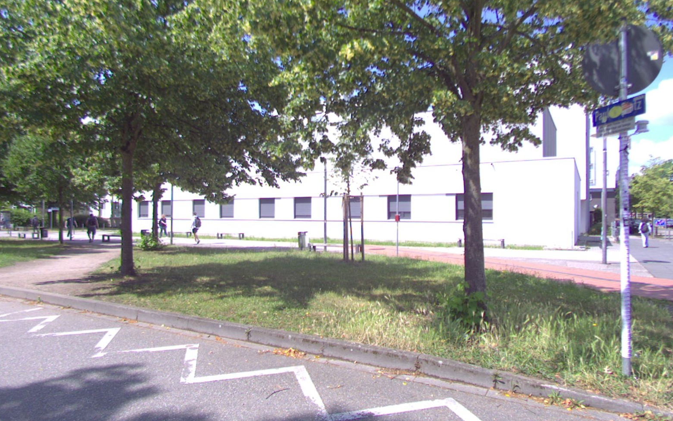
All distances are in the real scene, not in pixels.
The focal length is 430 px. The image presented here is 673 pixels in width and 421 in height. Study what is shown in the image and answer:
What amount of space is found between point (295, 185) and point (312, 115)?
350 cm

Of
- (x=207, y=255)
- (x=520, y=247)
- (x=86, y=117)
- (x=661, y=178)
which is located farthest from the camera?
(x=661, y=178)

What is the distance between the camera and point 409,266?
1233cm

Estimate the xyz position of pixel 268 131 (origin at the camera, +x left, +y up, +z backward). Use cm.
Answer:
(129, 146, -816)

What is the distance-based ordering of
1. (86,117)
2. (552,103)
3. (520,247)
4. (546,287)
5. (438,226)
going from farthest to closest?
1. (438,226)
2. (520,247)
3. (86,117)
4. (546,287)
5. (552,103)

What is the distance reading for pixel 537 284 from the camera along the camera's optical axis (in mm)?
8783

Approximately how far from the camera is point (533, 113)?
183 inches

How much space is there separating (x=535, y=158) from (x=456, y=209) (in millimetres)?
5168

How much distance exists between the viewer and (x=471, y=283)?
9059 mm

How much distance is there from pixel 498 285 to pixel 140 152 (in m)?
8.70

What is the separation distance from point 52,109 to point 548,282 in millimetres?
10011

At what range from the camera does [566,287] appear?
841 cm

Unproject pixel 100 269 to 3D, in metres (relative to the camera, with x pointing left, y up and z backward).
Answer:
(6.30, -1.54, -11.48)

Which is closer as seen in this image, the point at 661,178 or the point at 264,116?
the point at 264,116

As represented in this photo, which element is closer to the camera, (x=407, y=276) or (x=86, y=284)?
(x=86, y=284)

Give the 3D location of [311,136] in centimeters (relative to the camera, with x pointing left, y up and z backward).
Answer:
(39, 108, -653)

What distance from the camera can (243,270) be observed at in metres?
11.3

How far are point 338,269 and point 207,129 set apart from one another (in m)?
4.73

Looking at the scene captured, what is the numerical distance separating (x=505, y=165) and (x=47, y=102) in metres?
21.1

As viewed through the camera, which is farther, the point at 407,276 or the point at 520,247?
the point at 520,247

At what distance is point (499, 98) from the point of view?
227 inches

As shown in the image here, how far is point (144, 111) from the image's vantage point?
8554 millimetres

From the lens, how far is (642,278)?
10.3 m
